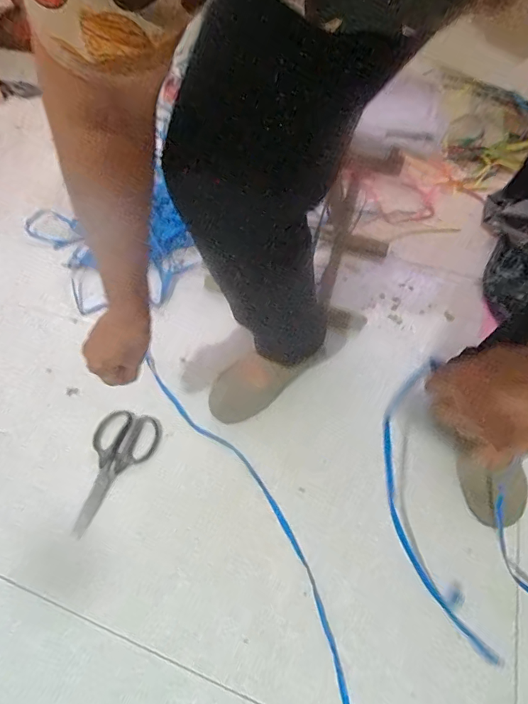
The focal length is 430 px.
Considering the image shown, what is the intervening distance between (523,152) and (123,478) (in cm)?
118.4

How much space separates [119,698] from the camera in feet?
1.59

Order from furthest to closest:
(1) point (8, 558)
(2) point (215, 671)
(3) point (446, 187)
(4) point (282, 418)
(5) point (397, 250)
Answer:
(3) point (446, 187)
(5) point (397, 250)
(4) point (282, 418)
(1) point (8, 558)
(2) point (215, 671)

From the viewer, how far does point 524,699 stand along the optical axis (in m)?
0.47

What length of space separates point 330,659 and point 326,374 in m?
0.41

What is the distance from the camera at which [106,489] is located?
606mm

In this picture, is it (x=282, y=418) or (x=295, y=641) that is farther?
(x=282, y=418)

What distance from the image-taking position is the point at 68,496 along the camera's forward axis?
0.60 metres

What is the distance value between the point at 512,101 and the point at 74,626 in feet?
4.74

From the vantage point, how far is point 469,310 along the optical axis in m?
0.84

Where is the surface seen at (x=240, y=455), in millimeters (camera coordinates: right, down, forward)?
(-36, 156, 650)

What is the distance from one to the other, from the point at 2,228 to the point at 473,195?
1.10 metres

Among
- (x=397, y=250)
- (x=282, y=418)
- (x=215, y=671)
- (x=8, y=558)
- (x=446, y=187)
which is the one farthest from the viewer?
(x=446, y=187)

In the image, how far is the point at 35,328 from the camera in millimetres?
788

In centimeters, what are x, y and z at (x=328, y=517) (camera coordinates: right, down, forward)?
(8.7, 22.6, 59.0)

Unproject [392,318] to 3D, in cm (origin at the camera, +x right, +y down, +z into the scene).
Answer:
(24.1, -6.4, 81.6)

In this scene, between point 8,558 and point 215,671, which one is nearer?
point 215,671

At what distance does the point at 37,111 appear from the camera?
1.27 meters

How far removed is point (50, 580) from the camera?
54.1 centimetres

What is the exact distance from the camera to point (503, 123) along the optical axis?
1131 mm

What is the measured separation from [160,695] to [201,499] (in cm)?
22.1

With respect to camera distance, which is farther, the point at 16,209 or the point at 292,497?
the point at 16,209

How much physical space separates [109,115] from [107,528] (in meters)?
0.50
